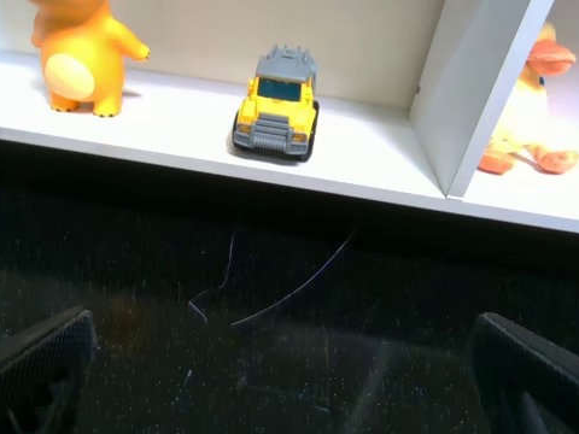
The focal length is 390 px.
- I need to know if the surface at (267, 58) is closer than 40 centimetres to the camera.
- Yes
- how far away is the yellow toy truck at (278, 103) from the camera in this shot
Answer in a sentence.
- I'd estimate 28.5 centimetres.
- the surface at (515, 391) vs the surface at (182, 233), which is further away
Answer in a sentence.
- The surface at (182, 233) is deeper.
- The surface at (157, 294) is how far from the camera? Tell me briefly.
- Looks like 29.7 centimetres.
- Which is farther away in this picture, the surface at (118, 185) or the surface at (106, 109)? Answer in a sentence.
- That would be the surface at (118, 185).
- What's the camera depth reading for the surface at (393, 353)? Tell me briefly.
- About 28.7 centimetres from the camera.
